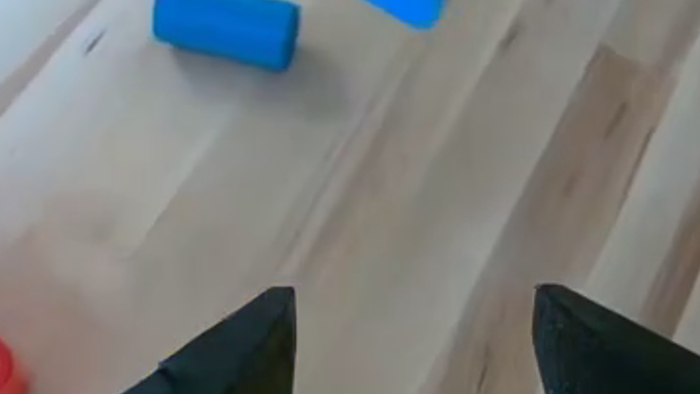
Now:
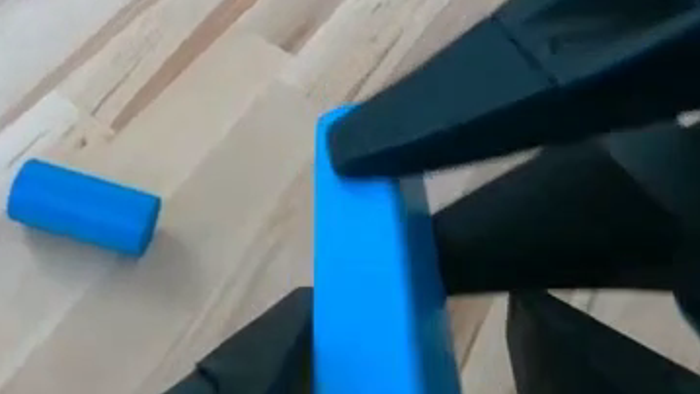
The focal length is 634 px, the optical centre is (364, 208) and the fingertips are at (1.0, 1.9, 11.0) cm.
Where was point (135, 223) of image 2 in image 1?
[276, 33]
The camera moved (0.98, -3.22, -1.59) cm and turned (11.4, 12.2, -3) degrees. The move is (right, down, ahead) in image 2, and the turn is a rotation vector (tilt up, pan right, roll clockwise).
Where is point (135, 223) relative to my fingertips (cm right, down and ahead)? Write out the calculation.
Match in image 1: (276, 33)
Lens distortion: small
With the camera's turn undone = (276, 33) rotated by (-11.4, -12.2, 3) degrees = (144, 150)
Shift in y = 150 − 223 = -73 px
Pixels from centre = 150 − 208 = -58 px
Depth = (focal length × move down − pixels from centre × move ahead) / shift = (634 × (-3.22) − (-58) × (-1.59)) / (-73) = (-2041.48 − 92.22) / (-73) = -2133.7 / (-73) = 29.2 cm
Right of the camera = (x − centre x) × depth / focal length = (135 − 364) × 29.2 / 634 = -10.5 cm
Down from the camera = (y − centre y) × depth / focal length = (223 − 208) × 29.2 / 634 = 0.7 cm
Offset = (right, down, depth) − fingertips = (-10.5, 0.7, 29.2) − (1.0, 1.9, 11.0) = (-11.5, -1.2, 18.2) cm
Between the fingers? no
